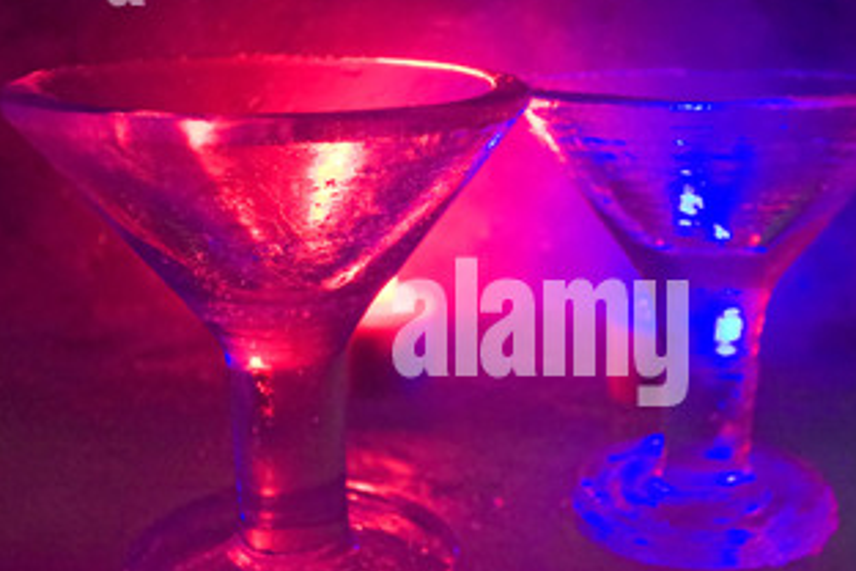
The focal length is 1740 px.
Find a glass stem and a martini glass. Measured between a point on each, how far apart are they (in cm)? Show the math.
Glass stem: pixel (289, 448), depth ≈ 37.0 cm
Martini glass: pixel (281, 319), depth ≈ 35.4 cm
Gap in the image plane ≈ 2.7 cm
Depth gap = 37.0 - 35.4 = 1.6 cm
Total distance = √(gap in the image plane² + depth gap²) = √(2.7² + 1.6²) = 3.1 cm
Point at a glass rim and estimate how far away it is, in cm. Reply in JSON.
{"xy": [58, 102], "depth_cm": 31.6}
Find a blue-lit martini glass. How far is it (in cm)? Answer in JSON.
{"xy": [733, 251], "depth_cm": 39.8}
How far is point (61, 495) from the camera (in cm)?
41.3
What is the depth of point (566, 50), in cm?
49.3
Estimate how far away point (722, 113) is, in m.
0.356
